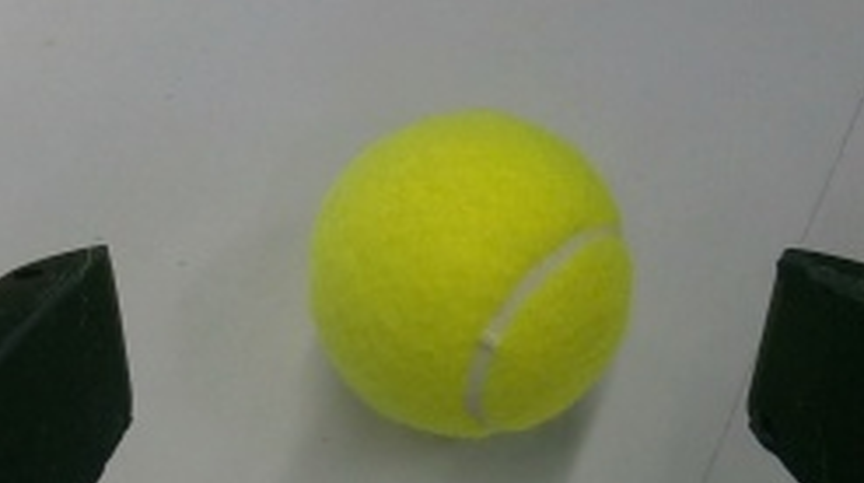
What's the range from the camera to the ball? [mm] -> approximately 128 mm
To pick up the ball, how wide is it across? [mm] -> approximately 60 mm
